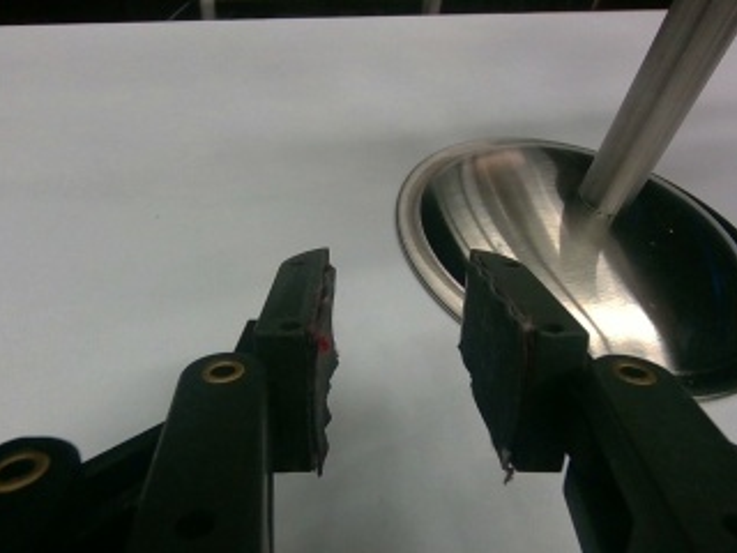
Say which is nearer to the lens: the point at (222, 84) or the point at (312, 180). point at (312, 180)
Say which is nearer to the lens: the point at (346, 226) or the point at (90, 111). point at (346, 226)
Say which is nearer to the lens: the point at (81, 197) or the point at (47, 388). point at (47, 388)
